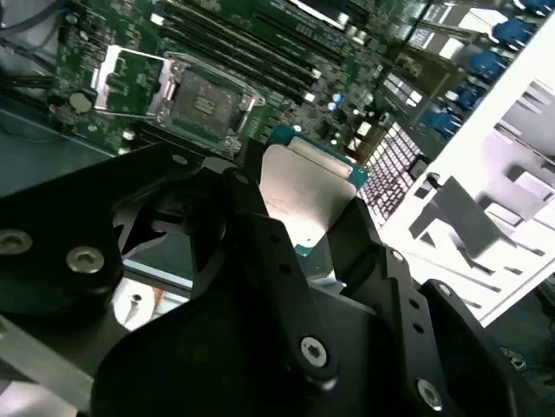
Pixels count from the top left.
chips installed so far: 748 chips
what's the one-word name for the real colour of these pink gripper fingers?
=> black
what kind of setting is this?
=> inside an open computer or server
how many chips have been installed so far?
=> 748 chips have been installed so far.
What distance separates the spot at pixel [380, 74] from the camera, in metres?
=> About 0.327 metres.
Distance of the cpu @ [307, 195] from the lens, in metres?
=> About 0.145 metres from the camera.
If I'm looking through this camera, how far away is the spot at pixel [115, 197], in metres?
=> 0.079 metres from the camera.
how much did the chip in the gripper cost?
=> can't tell from the photo
